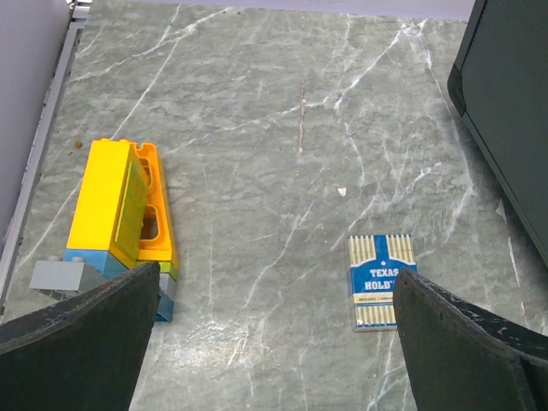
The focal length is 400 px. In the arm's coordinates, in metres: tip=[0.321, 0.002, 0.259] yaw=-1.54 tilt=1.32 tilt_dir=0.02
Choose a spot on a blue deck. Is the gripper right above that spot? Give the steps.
Blue deck: at (381, 280)
Where the gripper would land: (268, 356)
Offset right in the picture ≈ 0.104 m
Offset up in the picture ≈ 0.069 m
Picture right, in the arm's axes = (cos(yaw), sin(yaw)) = (cos(-1.54), sin(-1.54)) = (0.031, -1.000)
Picture up, in the arm's axes = (-sin(yaw), cos(yaw)) = (1.000, 0.031)
Move = offset right × picture right + offset up × picture up = 0.104 × (0.031, -1.000) + 0.069 × (1.000, 0.031) = (0.072, -0.102) m
Target = tip + move = (0.321, 0.002) + (0.072, -0.102) = (0.393, -0.100) m
Length of the move = √(0.072² + (-0.102)²) = 0.125 m
Lined up (within 0.02 m)? 0.125 ≥ 0.02, so no
